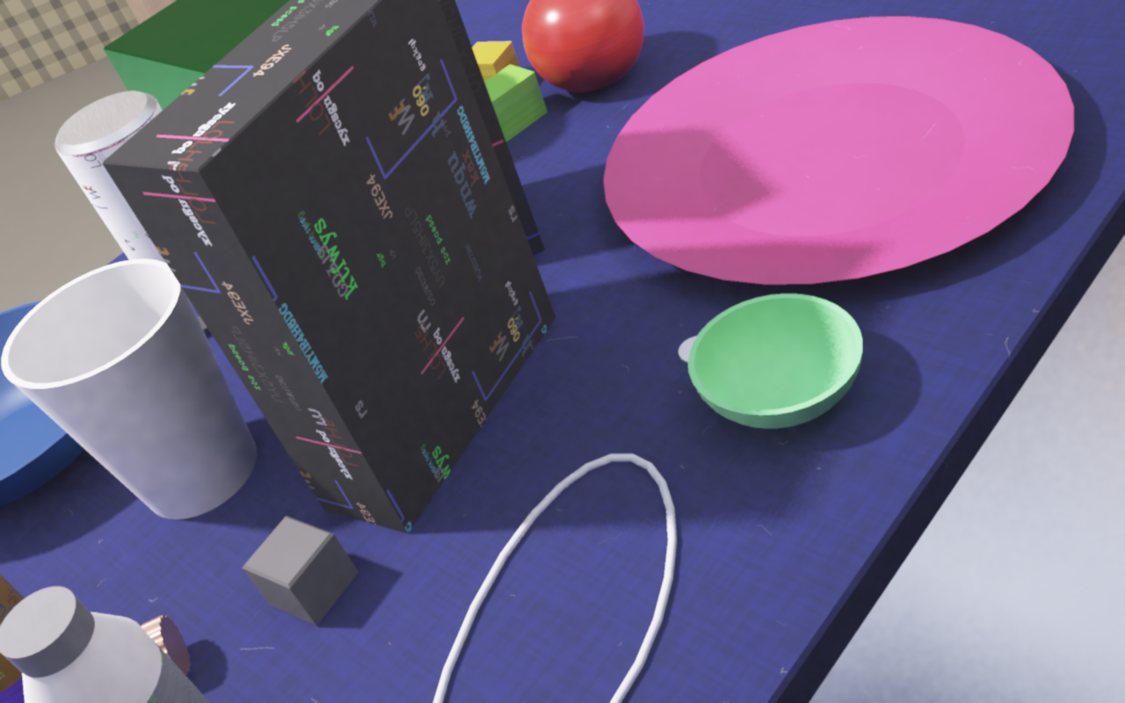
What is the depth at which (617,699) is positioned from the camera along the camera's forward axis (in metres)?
0.445

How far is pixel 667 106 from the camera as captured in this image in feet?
2.404

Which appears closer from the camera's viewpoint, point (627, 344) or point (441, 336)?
point (441, 336)

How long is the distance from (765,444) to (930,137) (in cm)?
23.9

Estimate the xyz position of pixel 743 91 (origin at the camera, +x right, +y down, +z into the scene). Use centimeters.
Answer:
(11.6, -16.6, 73.3)

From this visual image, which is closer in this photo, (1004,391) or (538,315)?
(1004,391)

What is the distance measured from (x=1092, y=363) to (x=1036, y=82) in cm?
82.2

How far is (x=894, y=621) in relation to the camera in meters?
1.185

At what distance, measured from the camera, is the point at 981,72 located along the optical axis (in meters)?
0.671

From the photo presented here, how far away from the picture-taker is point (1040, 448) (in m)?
1.292

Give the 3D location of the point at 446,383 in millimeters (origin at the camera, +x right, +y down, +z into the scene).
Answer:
(-56, 15, 552)

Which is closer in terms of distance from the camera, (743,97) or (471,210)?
(471,210)

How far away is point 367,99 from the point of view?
47.8 centimetres

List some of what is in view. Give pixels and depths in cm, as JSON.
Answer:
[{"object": "cup", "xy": [142, 394], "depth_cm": 53.1}, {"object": "plate", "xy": [838, 150], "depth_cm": 66.7}]

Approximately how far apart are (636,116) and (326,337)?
12.81 inches

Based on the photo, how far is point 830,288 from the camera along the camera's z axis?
589 mm

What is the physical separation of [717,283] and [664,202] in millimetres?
74

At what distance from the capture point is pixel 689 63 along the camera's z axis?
2.611 feet
